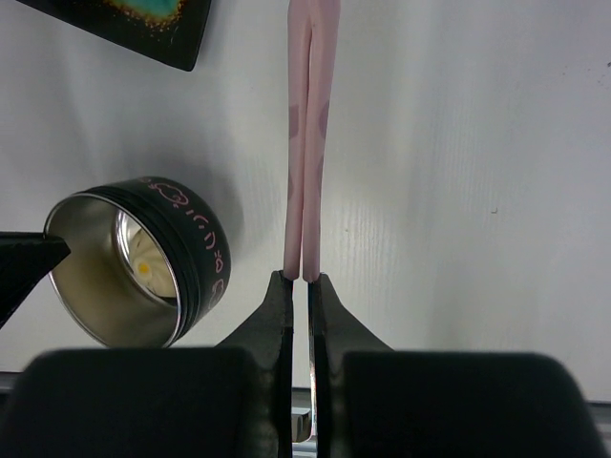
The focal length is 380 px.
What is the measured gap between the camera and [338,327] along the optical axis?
9.1 centimetres

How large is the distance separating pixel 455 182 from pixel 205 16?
214 mm

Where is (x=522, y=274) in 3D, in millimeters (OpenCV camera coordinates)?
(178, 35, 310)

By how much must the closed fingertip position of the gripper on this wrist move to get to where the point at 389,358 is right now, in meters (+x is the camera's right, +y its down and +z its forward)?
(0.009, -0.008, -0.115)

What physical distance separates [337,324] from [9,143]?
0.363 m

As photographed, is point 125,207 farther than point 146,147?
No

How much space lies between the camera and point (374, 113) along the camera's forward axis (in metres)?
0.278

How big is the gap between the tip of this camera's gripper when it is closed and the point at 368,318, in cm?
20.9

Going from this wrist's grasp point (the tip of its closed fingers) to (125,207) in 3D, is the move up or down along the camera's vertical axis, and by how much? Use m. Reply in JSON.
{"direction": "up", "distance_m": 0.035}

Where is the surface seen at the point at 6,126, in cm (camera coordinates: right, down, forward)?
(-25.7, -9.0, 31.3)

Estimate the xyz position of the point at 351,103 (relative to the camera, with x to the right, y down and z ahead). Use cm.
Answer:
(3.1, -9.6, 27.7)

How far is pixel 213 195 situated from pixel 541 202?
0.861ft

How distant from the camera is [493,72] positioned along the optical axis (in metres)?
0.259

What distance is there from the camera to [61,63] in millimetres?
289

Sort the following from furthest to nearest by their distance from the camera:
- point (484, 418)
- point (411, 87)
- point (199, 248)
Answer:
point (411, 87)
point (199, 248)
point (484, 418)

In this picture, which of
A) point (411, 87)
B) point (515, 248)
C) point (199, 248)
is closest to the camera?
point (199, 248)

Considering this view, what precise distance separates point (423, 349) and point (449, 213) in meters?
0.134

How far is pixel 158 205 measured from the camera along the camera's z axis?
238mm

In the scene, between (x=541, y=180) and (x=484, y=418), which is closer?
(x=484, y=418)

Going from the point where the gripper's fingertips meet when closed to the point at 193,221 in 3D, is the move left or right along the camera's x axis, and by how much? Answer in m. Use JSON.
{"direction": "left", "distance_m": 0.077}

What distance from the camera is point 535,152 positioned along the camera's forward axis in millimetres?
275

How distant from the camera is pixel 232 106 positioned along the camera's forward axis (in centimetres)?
28.7

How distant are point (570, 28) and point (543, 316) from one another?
0.224 m

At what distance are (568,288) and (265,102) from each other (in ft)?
0.955

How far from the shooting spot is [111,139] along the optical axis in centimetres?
30.7

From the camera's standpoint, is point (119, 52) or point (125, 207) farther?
point (119, 52)

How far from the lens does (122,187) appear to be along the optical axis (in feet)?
0.790
